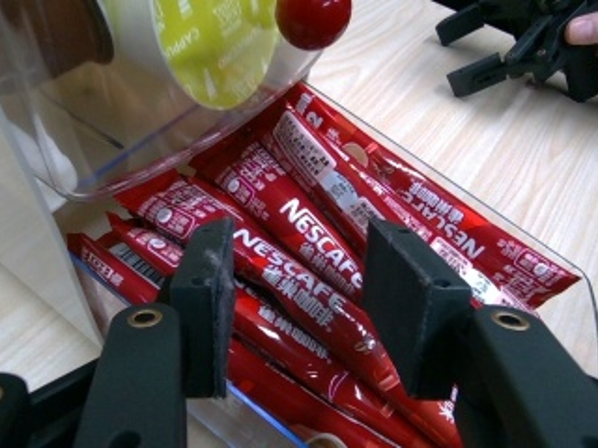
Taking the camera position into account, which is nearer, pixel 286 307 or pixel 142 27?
pixel 142 27

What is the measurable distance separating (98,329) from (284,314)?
0.065 m

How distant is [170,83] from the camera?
97mm

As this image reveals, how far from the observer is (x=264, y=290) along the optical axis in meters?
0.124

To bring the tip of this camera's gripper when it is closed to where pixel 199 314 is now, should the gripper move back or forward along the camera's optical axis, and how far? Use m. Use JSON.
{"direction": "back", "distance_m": 0.044}

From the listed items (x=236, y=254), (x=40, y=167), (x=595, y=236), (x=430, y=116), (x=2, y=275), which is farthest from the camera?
(x=430, y=116)

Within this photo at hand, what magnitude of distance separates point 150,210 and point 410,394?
0.089 m

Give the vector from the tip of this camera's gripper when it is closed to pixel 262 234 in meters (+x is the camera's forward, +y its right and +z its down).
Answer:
(0.029, -0.013, -0.004)

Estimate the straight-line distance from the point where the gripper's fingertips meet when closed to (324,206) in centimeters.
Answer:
3.9

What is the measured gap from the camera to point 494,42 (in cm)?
44.5

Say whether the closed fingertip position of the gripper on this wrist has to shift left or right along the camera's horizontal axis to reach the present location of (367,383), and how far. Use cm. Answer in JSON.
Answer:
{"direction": "right", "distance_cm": 1.9}

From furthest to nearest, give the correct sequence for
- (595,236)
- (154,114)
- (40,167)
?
(595,236) > (154,114) > (40,167)

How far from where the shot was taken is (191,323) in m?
0.071

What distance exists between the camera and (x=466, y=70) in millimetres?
342

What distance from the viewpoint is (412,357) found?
0.078 metres

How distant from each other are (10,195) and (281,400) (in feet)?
0.276

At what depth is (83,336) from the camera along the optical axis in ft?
0.553

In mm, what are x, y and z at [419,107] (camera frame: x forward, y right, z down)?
(335, 96, -94)

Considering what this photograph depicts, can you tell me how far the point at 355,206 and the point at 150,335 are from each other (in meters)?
0.093

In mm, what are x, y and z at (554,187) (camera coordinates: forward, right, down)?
(302, 180, -26)

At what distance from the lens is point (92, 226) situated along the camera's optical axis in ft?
0.399

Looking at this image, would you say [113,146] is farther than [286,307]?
No

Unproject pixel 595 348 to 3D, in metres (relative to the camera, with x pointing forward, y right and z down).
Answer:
(0.220, 0.151, 0.064)

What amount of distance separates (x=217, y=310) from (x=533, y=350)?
0.168ft

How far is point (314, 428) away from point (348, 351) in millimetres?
22

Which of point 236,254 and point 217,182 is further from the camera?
point 217,182

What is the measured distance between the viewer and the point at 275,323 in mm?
117
